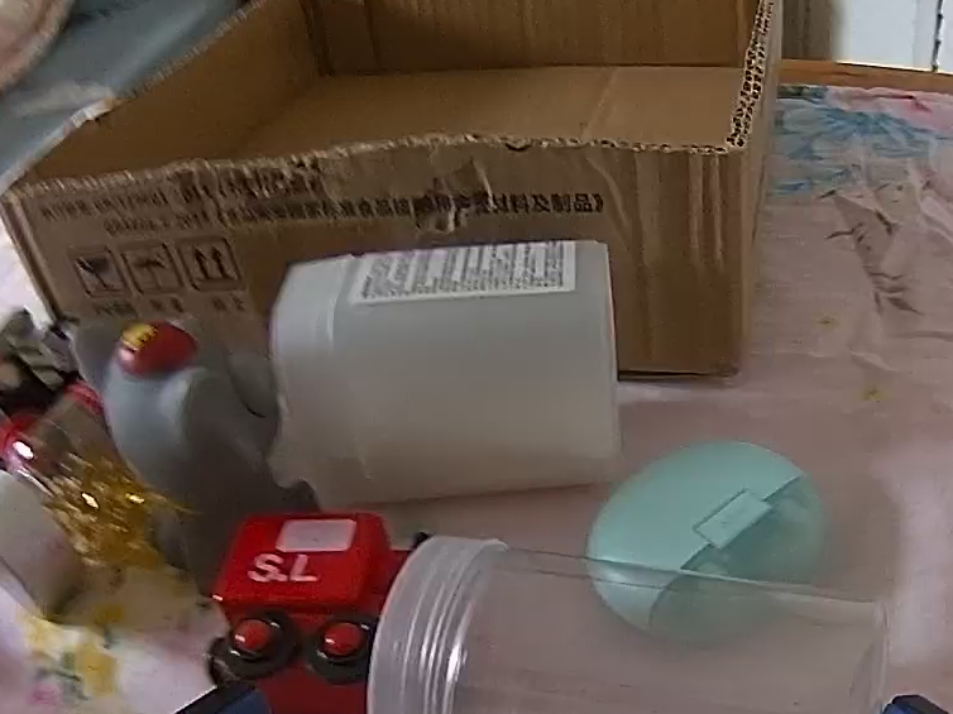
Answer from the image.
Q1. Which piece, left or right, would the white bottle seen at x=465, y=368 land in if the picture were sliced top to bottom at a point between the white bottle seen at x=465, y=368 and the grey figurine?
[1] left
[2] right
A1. 2

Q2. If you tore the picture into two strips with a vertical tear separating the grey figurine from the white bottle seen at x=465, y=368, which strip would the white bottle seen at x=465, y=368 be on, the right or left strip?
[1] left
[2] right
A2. 2

